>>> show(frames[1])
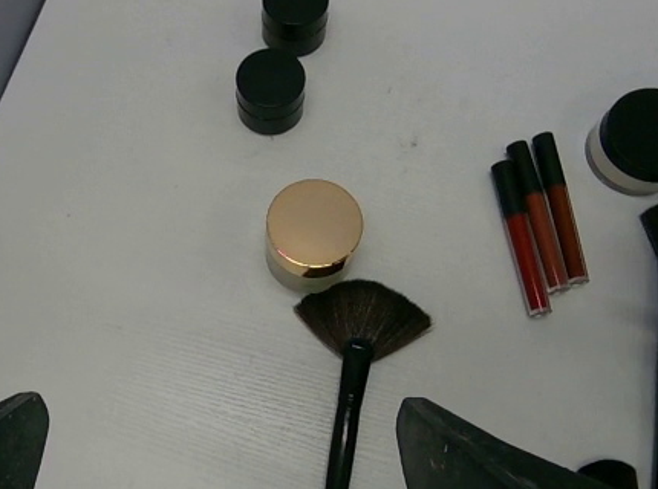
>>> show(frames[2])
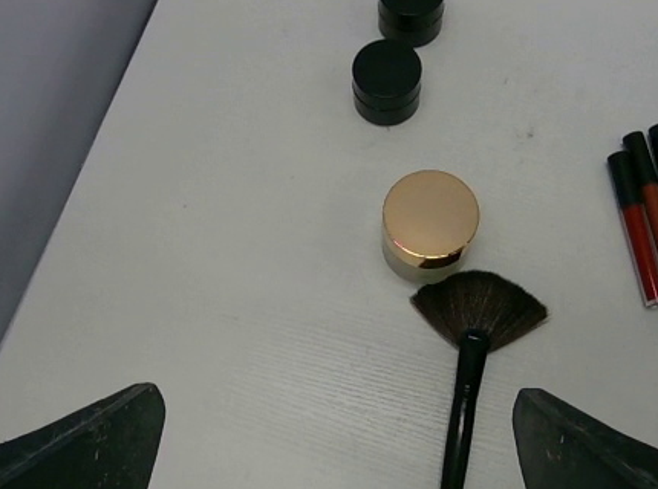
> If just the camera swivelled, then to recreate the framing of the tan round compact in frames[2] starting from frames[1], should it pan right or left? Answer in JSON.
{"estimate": "left"}
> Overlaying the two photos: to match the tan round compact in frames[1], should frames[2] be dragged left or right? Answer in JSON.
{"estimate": "left"}
